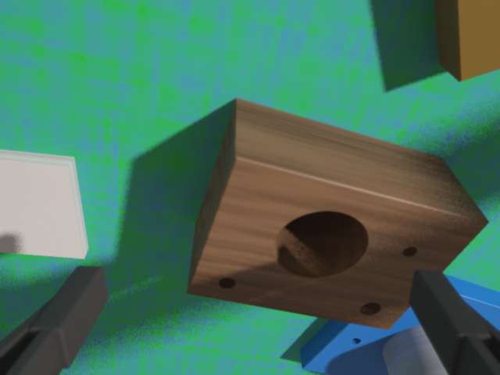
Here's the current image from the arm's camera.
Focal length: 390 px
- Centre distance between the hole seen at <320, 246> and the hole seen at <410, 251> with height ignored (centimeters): 3.1 cm
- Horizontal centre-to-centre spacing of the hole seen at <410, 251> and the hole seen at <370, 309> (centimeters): 3.3 cm
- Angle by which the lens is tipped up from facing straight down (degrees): 38°
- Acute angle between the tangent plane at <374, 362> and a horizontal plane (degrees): 0°
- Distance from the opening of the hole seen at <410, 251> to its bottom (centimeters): 0.3 cm
